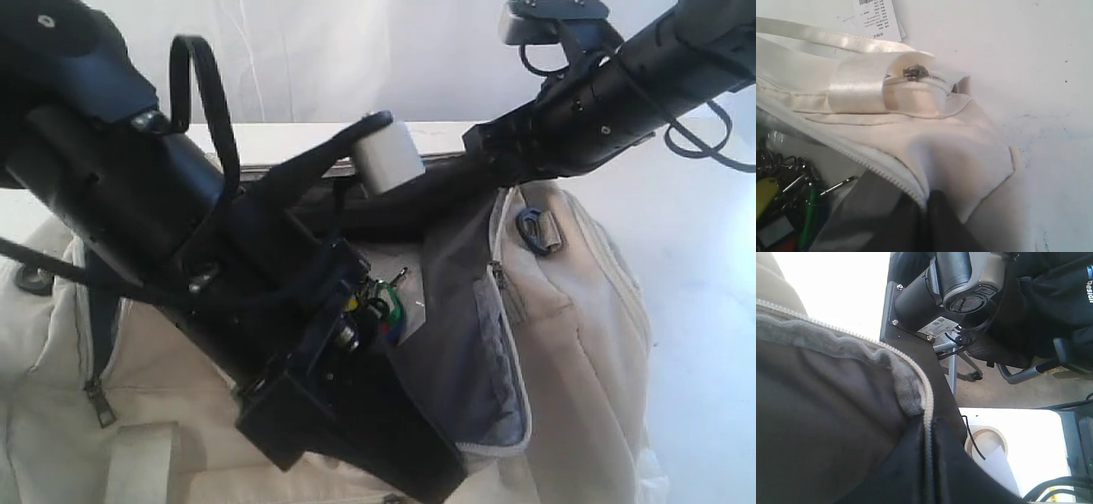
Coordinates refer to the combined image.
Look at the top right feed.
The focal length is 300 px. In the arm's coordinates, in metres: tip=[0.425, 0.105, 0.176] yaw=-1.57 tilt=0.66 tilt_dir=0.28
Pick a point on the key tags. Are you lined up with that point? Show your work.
Key tags: at (776, 226)
Going straight down, the gripper lands at: (957, 215)
Offset right in the picture ≈ -0.137 m
Offset up in the picture ≈ -0.010 m
Picture right, in the arm's axes = (cos(yaw), sin(yaw)) = (cos(-1.57), sin(-1.57)) = (0.001, -1.000)
Picture up, in the arm's axes = (-sin(yaw), cos(yaw)) = (1.000, 0.001)
Move = offset right × picture right + offset up × picture up = -0.137 × (0.001, -1.000) + (-0.010) × (1.000, 0.001) = (-0.010, 0.137) m
Goal = tip + move = (0.425, 0.105) + (-0.010, 0.137) = (0.415, 0.242) m
Length of the move = √((-0.010)² + 0.137²) = 0.137 m
Lined up (within 0.02 m)? 0.137 ≥ 0.02, so no
